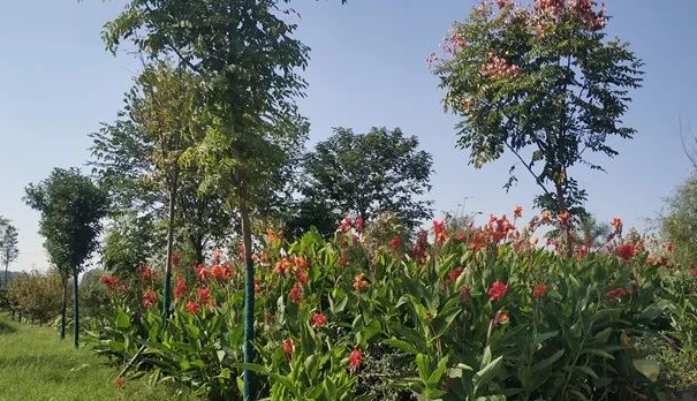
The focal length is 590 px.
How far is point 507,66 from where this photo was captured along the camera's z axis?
481 inches

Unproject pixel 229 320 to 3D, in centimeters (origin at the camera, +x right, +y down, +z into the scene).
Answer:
(-98, 99, 485)

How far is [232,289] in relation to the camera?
5516mm

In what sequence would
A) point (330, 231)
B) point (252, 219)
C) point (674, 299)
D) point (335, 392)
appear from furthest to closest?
point (330, 231), point (252, 219), point (674, 299), point (335, 392)

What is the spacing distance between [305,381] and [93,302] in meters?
13.5

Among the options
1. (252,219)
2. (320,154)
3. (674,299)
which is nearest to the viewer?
(674,299)

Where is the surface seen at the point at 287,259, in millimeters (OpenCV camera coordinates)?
(-505, 491, 4875)

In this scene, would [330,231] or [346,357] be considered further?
[330,231]

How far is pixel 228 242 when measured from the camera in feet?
38.7

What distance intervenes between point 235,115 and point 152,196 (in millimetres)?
8061

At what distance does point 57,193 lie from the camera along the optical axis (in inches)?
429

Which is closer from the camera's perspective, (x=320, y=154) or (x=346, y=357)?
(x=346, y=357)

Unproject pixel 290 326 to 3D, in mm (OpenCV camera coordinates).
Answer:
(-424, 928, 4332)

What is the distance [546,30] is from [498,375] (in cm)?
966

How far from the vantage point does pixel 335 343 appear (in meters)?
4.37

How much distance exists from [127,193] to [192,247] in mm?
1699

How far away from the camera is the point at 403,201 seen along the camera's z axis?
2020cm

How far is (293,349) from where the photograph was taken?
377 cm

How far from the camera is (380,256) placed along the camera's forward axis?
16.1 ft

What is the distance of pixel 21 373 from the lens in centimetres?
573

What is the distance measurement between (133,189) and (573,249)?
8136mm

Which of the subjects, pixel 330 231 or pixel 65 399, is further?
pixel 330 231

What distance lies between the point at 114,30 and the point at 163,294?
3224 mm
